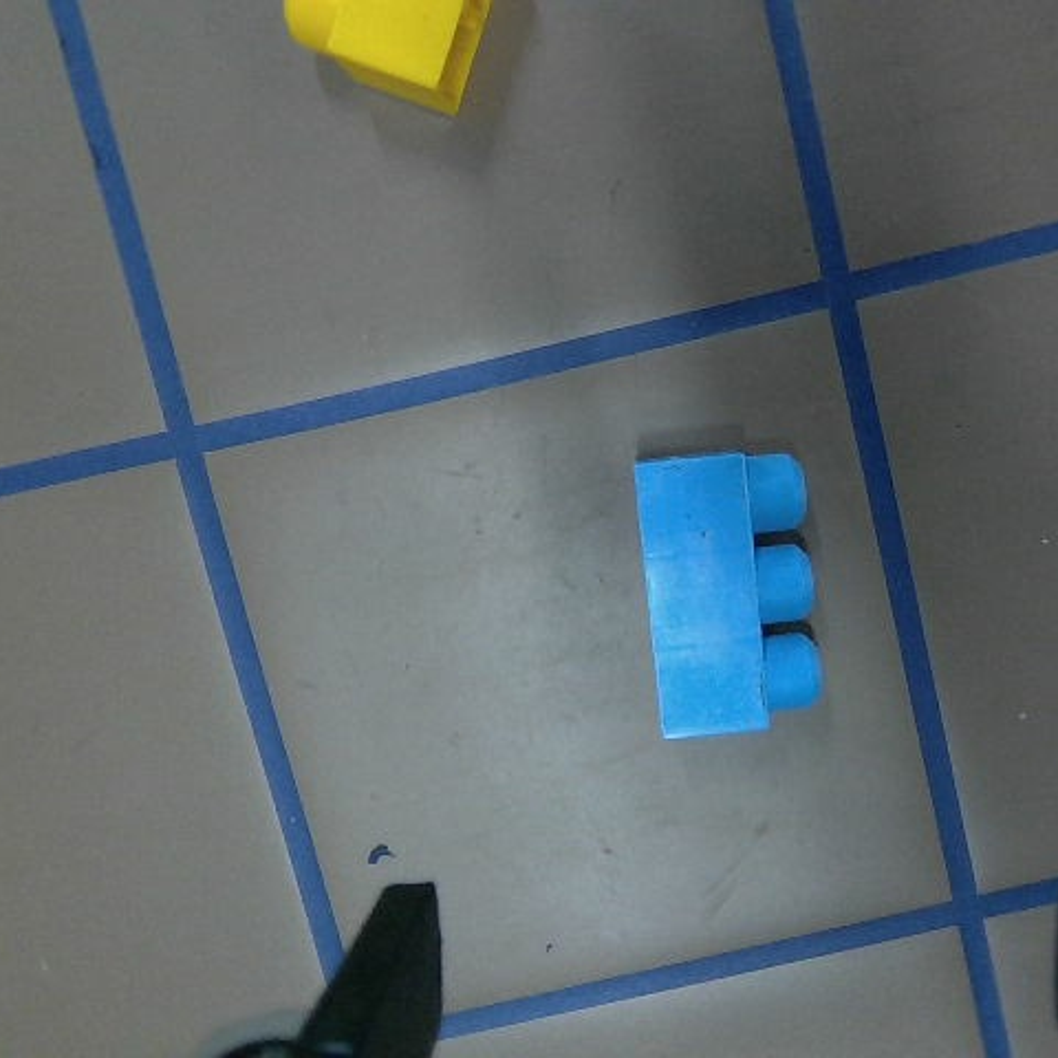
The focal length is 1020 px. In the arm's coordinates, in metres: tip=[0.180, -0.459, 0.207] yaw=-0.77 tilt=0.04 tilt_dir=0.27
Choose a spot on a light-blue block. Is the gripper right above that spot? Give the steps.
Light-blue block: pixel (717, 585)
Where the gripper would land: (705, 661)
Error right in the picture ≈ 0.005 m
Error up in the picture ≈ 0.027 m
Picture right, in the arm's axes = (cos(yaw), sin(yaw)) = (cos(-0.77), sin(-0.77)) = (0.718, -0.696)
Picture up, in the arm's axes = (-sin(yaw), cos(yaw)) = (0.696, 0.718)
Move = error right × picture right + error up × picture up = 0.005 × (0.718, -0.696) + 0.027 × (0.696, 0.718) = (0.022, 0.016) m
New position = tip + move = (0.180, -0.459) + (0.022, 0.016) = (0.202, -0.443) m
Distance to move = √(0.022² + 0.016²) = 0.027 m
Lined up (within 0.02 m)? 0.027 ≥ 0.02, so no
